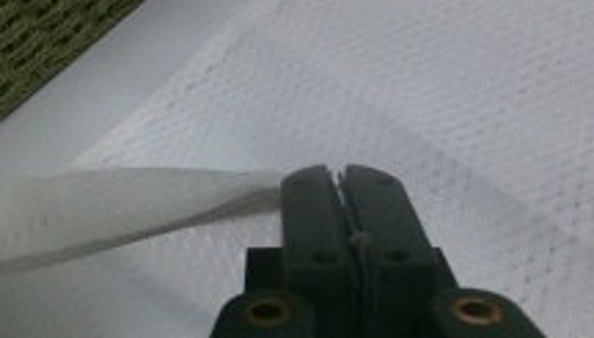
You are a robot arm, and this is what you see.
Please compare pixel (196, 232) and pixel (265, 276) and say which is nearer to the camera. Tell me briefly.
Out of pixel (196, 232) and pixel (265, 276), closest to the camera is pixel (265, 276).
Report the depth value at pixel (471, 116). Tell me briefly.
Pixel (471, 116) has a depth from the camera of 24.0 cm.
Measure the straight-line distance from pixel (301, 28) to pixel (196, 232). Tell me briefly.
The Euclidean distance from pixel (301, 28) to pixel (196, 232) measures 11.4 cm.
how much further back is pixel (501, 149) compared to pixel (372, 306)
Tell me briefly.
From the camera, pixel (501, 149) is more distant than pixel (372, 306) by 14.7 cm.
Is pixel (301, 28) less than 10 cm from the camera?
no
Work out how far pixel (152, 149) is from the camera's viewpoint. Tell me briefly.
The depth of pixel (152, 149) is 27.6 cm.
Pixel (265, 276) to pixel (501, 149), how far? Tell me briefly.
Measured in 3D, the distance from pixel (265, 276) to pixel (501, 149) is 16.3 cm.
